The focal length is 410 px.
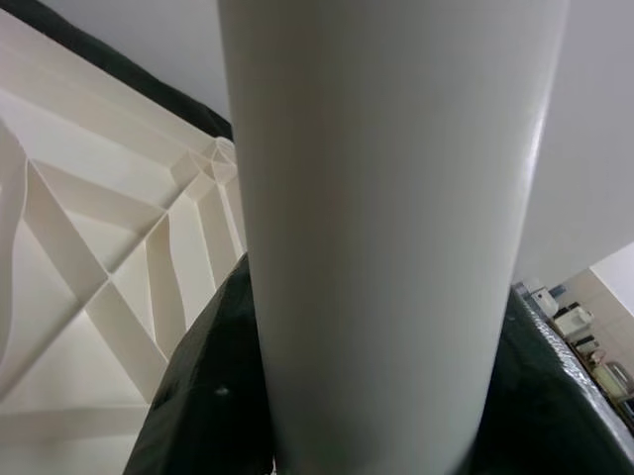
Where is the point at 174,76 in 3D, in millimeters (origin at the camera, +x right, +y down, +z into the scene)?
(-185, -198, 494)

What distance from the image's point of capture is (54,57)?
35.0 cm

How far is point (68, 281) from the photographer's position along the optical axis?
0.758ft

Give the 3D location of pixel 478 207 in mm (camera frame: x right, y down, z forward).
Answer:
(21, -4, 53)

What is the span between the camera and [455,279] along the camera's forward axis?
0.183 ft

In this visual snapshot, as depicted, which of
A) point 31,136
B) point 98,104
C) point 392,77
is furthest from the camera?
point 98,104

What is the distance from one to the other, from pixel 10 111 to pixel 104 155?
68mm

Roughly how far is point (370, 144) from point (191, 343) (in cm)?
4.2

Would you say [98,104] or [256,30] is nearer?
[256,30]

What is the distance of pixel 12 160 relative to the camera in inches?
9.90

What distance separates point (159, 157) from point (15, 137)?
0.13m

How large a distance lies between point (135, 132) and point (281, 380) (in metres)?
0.39

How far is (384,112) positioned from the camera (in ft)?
0.15

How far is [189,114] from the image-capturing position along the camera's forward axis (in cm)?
50.8

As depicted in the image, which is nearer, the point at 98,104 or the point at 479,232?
the point at 479,232

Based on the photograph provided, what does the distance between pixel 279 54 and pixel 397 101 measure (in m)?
0.01

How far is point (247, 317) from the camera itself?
0.07m

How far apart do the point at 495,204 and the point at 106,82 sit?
1.415 ft

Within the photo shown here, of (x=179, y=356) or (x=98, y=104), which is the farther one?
(x=98, y=104)

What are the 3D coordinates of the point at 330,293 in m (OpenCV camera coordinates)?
(0.001, 0.008, 0.056)

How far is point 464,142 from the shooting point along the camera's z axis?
49 millimetres

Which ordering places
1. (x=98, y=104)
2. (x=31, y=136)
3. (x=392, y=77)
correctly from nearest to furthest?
1. (x=392, y=77)
2. (x=31, y=136)
3. (x=98, y=104)

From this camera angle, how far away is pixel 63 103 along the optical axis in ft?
1.09
